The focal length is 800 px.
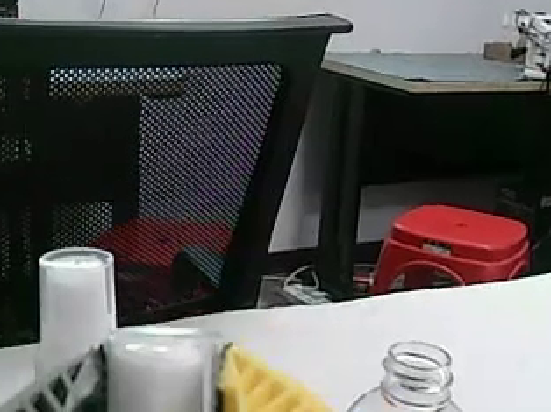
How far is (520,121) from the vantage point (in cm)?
225.6

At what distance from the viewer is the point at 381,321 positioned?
47.3 cm

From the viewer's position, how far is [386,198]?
2215 millimetres

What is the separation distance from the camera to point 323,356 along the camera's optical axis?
0.431 m

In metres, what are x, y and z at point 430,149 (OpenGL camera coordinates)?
(0.407, 0.149, -2.194)

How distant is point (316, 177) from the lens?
217.3 centimetres

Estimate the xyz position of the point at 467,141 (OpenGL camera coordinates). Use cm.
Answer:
(50.7, 17.4, -222.3)

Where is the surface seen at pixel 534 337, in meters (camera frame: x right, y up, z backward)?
(0.144, -0.074, -0.476)

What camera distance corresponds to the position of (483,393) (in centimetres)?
41.2

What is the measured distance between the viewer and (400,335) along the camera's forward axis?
462mm

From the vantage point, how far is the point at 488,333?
47.4cm

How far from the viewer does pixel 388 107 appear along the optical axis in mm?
2100

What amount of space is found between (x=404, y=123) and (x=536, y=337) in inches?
66.68
